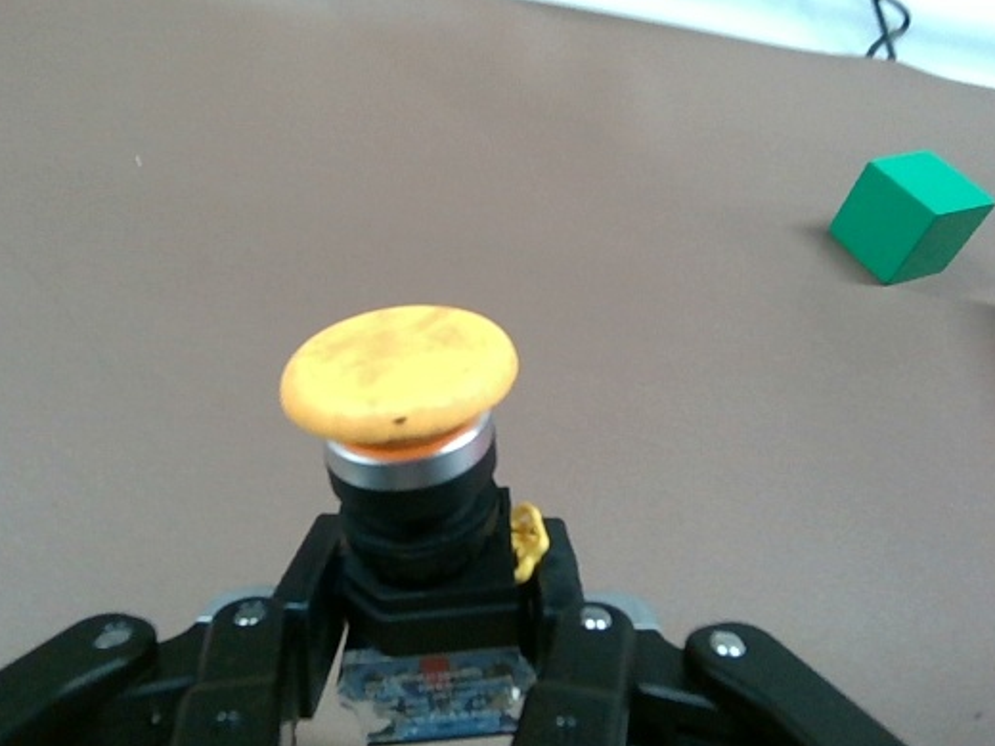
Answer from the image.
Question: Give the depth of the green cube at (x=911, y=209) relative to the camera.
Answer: About 37.6 centimeters from the camera.

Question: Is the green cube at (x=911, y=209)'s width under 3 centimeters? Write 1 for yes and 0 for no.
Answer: 0

